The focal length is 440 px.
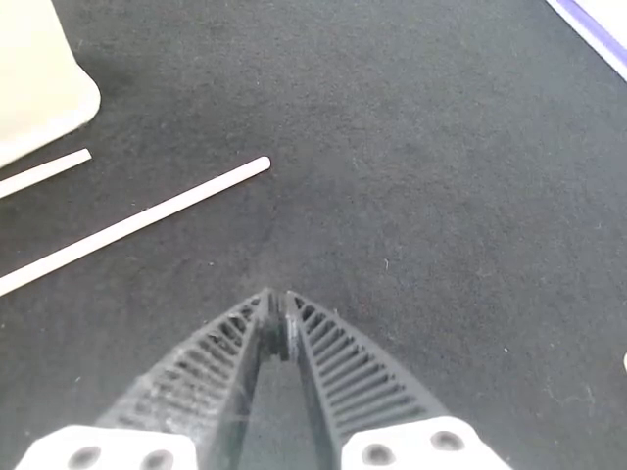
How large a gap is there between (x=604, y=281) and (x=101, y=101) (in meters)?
0.235

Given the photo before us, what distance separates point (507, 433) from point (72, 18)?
26.7 cm

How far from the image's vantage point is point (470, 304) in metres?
0.182

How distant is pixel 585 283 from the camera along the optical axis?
190 millimetres

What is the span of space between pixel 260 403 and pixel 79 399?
62 mm

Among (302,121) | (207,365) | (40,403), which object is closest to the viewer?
(207,365)

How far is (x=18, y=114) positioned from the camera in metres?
0.183

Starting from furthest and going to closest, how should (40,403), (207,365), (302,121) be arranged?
(302,121), (40,403), (207,365)

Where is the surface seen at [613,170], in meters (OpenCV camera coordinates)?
(0.146, -0.028, 0.213)

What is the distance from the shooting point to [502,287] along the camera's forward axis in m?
0.186

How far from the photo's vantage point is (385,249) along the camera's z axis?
0.187 meters

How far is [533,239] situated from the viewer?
0.196 metres

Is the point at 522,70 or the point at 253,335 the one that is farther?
the point at 522,70

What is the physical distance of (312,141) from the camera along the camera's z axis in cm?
20.5

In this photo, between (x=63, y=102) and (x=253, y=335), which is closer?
(x=253, y=335)

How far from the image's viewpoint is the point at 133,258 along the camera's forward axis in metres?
0.175

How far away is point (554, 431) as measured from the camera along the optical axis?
0.165 m

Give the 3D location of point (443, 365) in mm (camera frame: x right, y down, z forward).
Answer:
(52, 52, 171)

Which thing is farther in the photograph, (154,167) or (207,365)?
(154,167)

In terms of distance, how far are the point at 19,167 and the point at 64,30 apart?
77 mm

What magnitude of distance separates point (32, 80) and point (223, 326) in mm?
140

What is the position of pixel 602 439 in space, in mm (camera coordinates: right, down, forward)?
(110, 79, 166)

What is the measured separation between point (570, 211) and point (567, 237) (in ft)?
0.044
